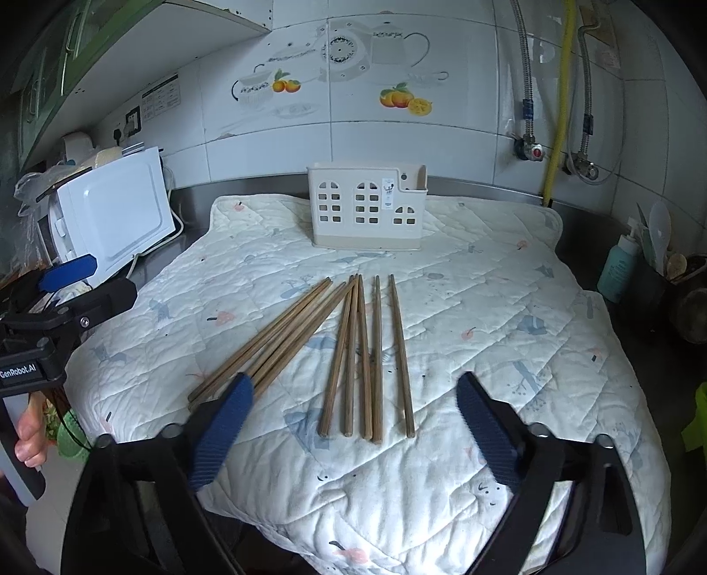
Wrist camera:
the quilted mat located at (507, 309) vs the surface at (260, 421) depth delta: 4.3 inches.
the holder located at (366, 205) vs the surface at (447, 420) farther: The holder located at (366, 205).
distance from camera to the surface at (141, 212): 18.5 inches.
the surface at (444, 477) depth estimate: 6.2 inches.
the surface at (165, 203) z-depth: 21.3 inches.
range to the surface at (546, 287): 13.8 inches.
the surface at (486, 192) z distance from camera: 17.7 inches.
